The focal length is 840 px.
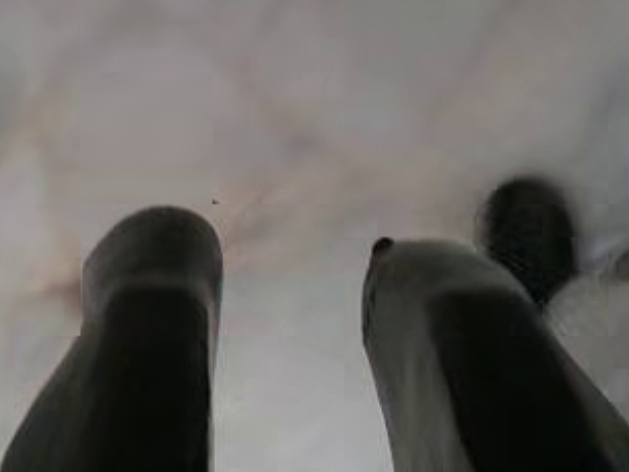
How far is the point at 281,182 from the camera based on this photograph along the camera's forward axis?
66.4cm

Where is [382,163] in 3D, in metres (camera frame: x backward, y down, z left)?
(-0.659, -0.056, -0.051)

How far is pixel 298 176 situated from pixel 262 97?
67 millimetres

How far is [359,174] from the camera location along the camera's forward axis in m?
0.660

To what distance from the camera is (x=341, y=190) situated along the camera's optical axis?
2.174ft

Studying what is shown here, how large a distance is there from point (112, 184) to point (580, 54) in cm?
37.4

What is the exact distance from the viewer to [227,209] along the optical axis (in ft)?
2.194

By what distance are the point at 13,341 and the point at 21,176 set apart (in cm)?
14.0

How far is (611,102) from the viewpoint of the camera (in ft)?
2.116

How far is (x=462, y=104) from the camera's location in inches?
25.60

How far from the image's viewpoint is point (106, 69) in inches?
26.08

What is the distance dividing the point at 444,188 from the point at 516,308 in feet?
1.909

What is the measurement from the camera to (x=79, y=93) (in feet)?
2.185

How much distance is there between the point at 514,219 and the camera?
2.122 ft

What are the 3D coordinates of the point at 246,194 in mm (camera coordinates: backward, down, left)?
(-667, -33, 55)

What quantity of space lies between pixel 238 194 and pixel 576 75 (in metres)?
0.270

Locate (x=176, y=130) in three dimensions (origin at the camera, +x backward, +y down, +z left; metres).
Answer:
(-0.664, -0.084, 0.111)
